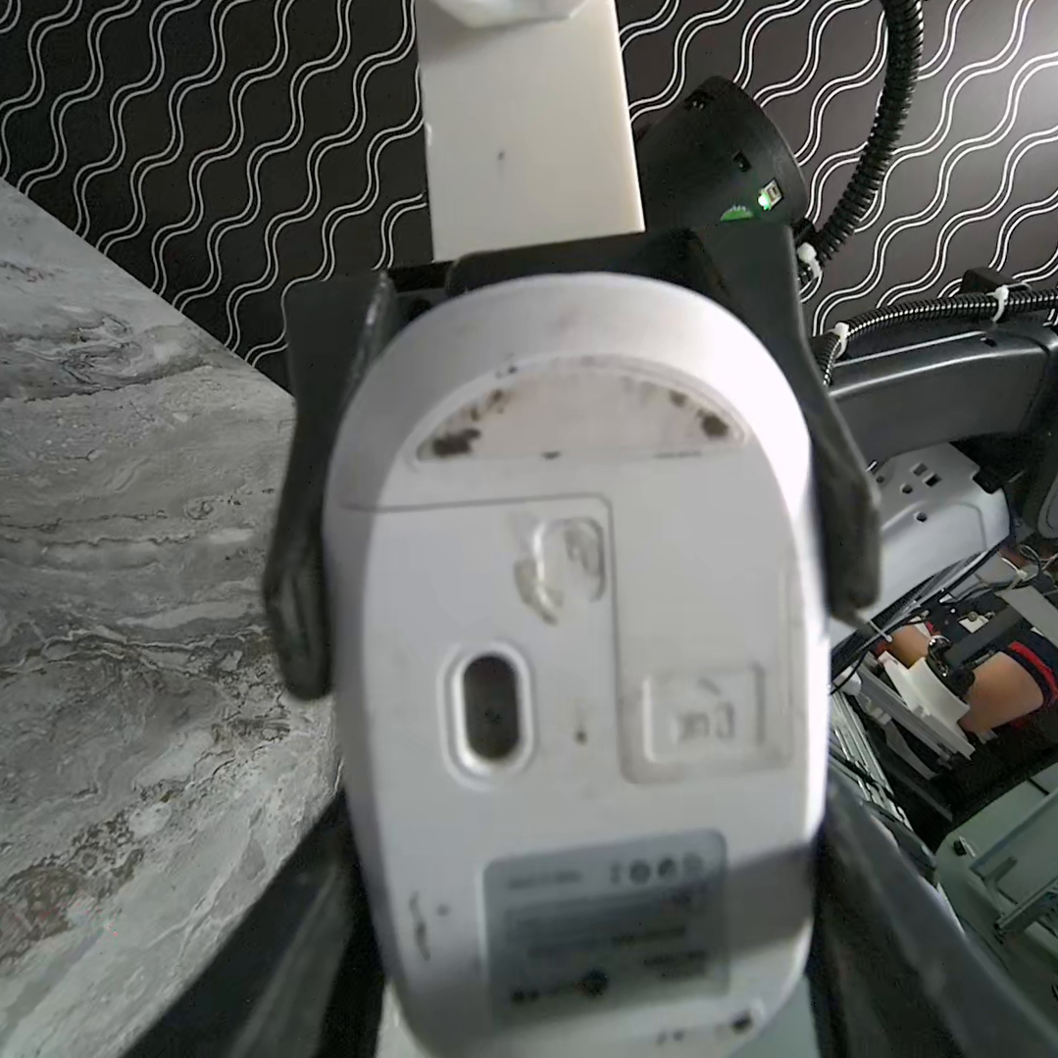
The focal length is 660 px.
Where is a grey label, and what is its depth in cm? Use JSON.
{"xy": [610, 917], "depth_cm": 7.3}
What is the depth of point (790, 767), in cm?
7.7
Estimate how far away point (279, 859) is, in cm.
30.8
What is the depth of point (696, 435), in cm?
7.4
